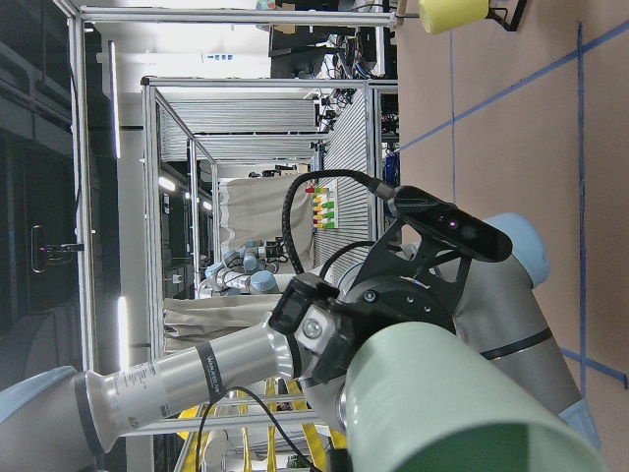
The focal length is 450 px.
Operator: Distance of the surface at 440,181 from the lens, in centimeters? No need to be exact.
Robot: Around 106 cm.
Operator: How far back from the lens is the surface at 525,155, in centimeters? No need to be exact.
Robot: Around 71 cm.
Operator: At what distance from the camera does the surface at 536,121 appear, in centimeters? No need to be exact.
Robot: Around 68 cm.
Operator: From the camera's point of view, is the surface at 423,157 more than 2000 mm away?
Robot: Nope.
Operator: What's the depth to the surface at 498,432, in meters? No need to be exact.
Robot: Around 0.19 m.
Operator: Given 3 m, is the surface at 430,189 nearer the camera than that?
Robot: Yep.
